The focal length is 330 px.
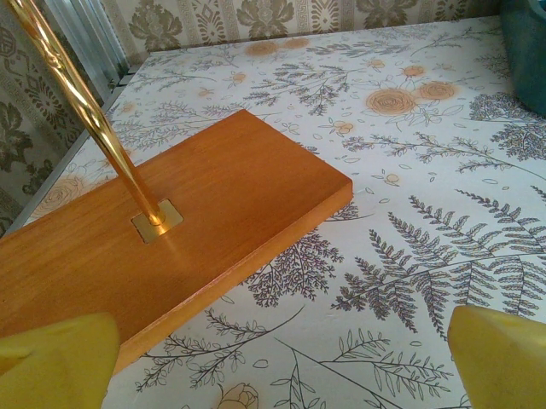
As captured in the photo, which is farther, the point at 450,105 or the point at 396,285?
the point at 450,105

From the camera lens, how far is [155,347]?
0.546ft

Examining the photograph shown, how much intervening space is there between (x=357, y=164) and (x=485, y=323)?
0.551 ft

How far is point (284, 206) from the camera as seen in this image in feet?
0.642

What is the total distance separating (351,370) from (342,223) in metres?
0.083

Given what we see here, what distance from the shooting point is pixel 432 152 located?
232 millimetres

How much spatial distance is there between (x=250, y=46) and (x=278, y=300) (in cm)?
32.8

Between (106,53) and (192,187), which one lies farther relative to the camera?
(106,53)

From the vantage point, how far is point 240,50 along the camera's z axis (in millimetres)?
393

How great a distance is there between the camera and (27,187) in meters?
0.335

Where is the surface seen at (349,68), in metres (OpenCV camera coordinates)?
(0.072, -0.135, 0.326)

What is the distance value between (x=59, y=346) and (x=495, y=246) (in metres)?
0.197

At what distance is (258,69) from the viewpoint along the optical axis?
0.352m

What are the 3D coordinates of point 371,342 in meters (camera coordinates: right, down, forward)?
(0.045, 0.064, 0.154)

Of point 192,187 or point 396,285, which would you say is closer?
point 396,285

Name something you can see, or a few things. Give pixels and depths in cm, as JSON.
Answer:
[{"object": "polished brass rod", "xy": [85, 111], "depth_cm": 14.8}, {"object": "smooth varnished wooden slab", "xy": [213, 187], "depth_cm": 21.4}, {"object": "small square plate", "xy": [171, 213], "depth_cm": 20.3}]

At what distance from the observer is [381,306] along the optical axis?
0.165m

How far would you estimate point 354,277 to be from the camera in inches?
7.00
